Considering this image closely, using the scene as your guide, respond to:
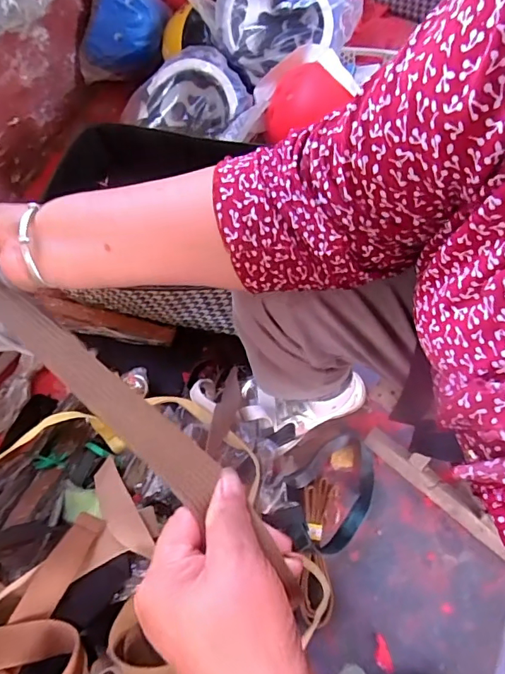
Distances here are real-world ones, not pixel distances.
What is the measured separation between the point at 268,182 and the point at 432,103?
14.1cm

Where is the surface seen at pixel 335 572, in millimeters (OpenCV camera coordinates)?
(124, 342, 736)

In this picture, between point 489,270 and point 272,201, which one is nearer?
point 489,270

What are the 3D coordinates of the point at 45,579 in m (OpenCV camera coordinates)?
(-0.238, 0.277, 0.600)

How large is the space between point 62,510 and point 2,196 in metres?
0.694

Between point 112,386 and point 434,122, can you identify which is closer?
point 434,122

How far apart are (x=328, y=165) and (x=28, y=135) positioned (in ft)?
3.222

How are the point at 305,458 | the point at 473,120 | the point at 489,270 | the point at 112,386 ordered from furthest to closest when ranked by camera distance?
the point at 305,458 > the point at 112,386 > the point at 489,270 > the point at 473,120

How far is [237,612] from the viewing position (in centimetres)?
22.7

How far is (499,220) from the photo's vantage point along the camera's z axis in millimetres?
232

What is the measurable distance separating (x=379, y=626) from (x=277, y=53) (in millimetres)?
1092

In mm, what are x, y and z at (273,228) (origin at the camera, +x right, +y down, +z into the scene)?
(16, -78, 338)

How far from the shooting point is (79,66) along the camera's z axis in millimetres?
1092

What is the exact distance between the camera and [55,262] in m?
0.359

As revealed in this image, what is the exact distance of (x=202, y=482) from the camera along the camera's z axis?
0.288 meters

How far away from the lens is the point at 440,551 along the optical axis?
2.410 feet

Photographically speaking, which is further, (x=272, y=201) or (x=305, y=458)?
(x=305, y=458)

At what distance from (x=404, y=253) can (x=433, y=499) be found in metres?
0.551

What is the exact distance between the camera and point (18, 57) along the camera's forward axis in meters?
0.949

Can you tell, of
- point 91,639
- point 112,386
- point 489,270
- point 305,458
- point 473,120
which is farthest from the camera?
point 305,458

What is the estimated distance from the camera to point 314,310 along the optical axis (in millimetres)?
417

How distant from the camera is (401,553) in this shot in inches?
29.12

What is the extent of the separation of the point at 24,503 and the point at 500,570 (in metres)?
0.672
